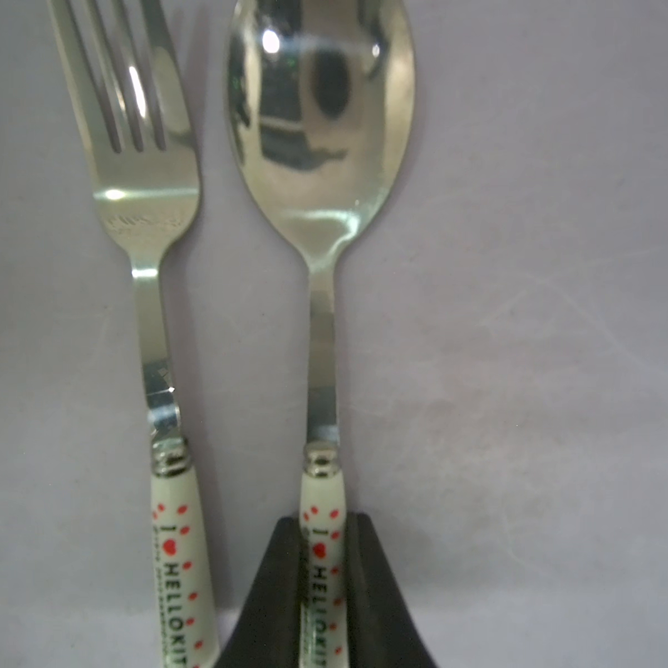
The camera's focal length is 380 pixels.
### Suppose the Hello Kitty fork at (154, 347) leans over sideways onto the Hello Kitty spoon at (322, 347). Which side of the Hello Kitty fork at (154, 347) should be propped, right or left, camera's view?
right

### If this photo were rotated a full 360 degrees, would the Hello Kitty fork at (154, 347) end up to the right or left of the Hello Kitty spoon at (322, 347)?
left

